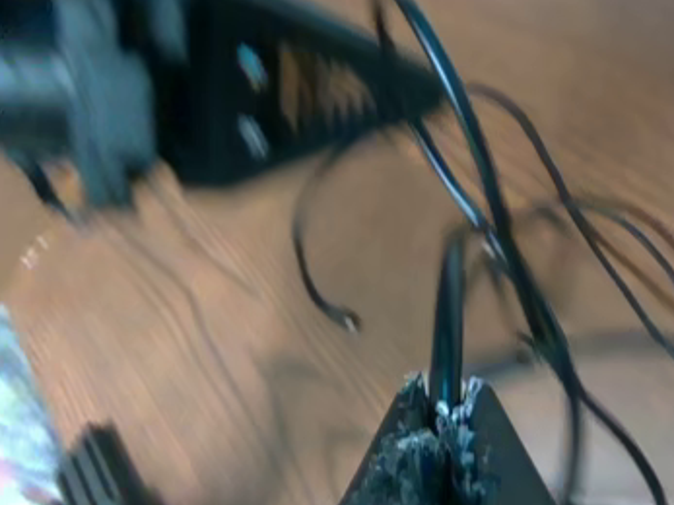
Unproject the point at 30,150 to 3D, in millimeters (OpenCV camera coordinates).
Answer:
(-91, -31, 203)

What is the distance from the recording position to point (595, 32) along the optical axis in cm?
46.0

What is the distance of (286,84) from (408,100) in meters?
0.040

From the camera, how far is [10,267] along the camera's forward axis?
93.6 cm

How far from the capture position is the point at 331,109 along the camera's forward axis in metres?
0.193

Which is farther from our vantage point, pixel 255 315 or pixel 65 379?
pixel 65 379

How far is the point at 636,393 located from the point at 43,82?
13.36 inches

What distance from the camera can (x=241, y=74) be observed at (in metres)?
0.180

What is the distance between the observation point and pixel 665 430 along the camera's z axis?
13.53 inches

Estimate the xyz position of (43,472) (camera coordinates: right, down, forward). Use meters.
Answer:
(-0.475, 0.361, 1.145)

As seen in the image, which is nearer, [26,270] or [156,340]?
[156,340]

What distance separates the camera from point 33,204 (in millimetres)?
907

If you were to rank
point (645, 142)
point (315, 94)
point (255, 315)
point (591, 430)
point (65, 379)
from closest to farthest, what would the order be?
point (315, 94)
point (591, 430)
point (645, 142)
point (255, 315)
point (65, 379)

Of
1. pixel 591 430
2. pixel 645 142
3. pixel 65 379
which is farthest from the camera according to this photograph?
pixel 65 379

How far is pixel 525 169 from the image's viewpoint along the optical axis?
0.463 metres

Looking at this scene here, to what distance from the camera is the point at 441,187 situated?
1.667 feet

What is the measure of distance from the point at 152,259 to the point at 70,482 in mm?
233

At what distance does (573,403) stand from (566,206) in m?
0.136

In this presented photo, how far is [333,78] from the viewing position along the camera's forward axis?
18.8 cm

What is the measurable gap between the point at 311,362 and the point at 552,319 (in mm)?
212

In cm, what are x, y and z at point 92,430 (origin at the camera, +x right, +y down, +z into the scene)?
(-23.5, 17.3, 67.0)

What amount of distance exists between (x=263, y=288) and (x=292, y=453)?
0.517 ft

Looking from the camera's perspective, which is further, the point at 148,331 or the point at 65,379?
the point at 65,379
